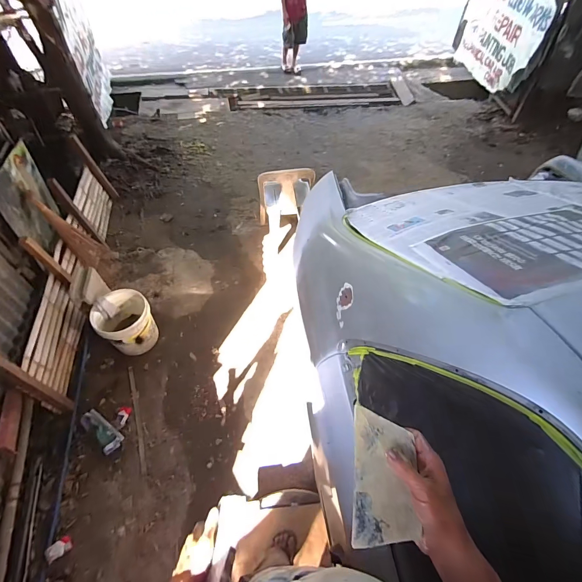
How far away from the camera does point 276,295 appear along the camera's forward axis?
7.699 ft

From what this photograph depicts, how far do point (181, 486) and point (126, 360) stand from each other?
81.3 cm

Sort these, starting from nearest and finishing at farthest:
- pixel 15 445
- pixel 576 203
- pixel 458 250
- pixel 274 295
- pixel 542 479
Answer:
pixel 542 479, pixel 458 250, pixel 576 203, pixel 15 445, pixel 274 295

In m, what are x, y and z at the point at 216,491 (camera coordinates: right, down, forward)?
(-0.370, 0.993, 1.628)

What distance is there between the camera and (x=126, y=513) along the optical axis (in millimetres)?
1576

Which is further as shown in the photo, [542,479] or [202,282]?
[202,282]

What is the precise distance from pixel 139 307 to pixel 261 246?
104.5 cm

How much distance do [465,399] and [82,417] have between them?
2.00 metres

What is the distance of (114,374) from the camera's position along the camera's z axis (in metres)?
2.00

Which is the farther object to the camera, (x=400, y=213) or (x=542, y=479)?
(x=400, y=213)

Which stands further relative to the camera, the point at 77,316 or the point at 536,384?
the point at 77,316

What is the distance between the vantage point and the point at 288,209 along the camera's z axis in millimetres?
2277

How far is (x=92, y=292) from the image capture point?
191.3cm

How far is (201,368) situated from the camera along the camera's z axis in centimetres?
200.2

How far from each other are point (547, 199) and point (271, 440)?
63.34 inches

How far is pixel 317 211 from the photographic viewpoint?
4.334ft

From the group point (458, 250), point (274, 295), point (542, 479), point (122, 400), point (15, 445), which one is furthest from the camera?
point (274, 295)

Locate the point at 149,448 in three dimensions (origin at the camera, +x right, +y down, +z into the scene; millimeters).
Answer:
(-751, 834, 1749)

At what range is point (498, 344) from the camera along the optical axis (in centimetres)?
60.5

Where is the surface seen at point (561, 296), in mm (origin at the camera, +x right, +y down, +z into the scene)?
(522, 10, 635)

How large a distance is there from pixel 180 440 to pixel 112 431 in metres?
0.37

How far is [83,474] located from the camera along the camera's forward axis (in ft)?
5.50

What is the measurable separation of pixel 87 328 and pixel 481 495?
7.389 feet
